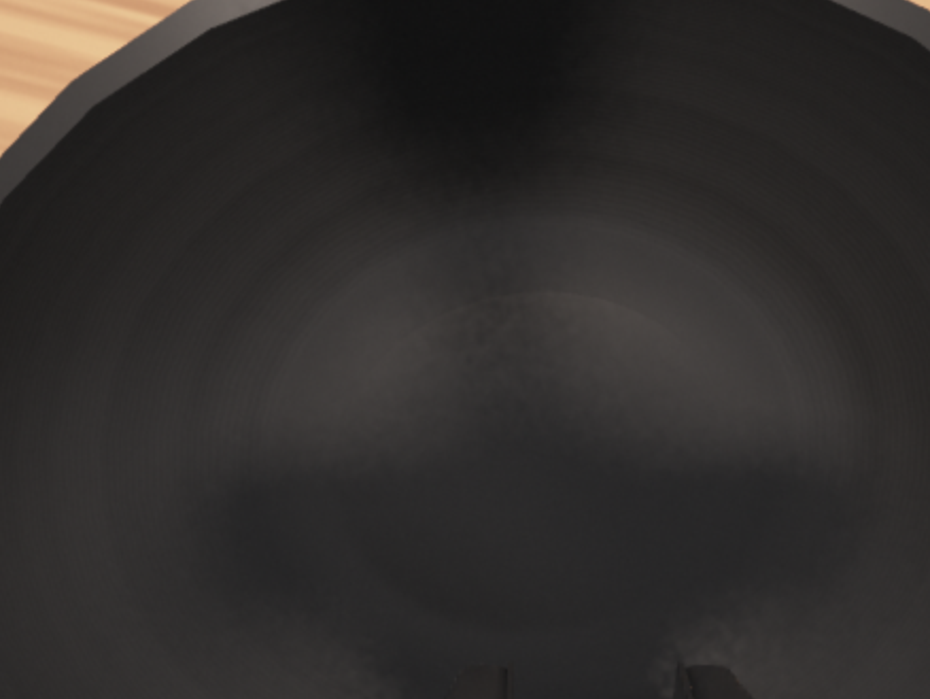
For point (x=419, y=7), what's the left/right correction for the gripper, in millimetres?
left: 20 millimetres

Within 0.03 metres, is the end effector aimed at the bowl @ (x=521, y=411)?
yes

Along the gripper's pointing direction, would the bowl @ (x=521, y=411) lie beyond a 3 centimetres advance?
yes

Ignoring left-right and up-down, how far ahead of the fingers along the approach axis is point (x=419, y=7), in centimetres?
2.6 centimetres

